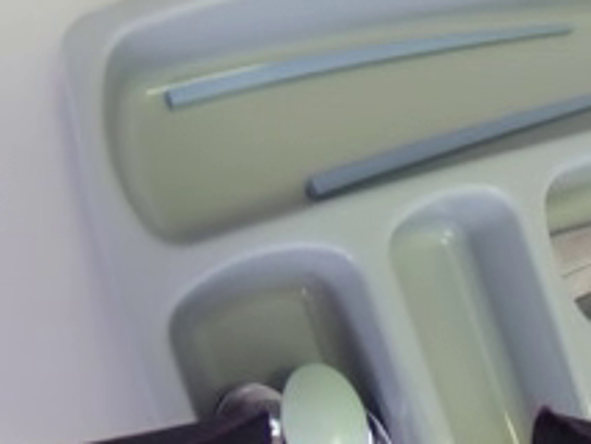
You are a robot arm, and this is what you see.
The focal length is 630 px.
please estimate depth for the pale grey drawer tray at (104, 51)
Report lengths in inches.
roughly 7.3 in
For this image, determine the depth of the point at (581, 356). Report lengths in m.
roughly 0.172 m
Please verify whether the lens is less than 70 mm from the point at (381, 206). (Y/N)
N
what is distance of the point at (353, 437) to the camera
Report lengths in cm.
roughly 17.8 cm
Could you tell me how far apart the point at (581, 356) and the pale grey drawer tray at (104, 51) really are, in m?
roughly 0.173 m
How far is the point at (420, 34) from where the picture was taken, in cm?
roughly 24.0 cm
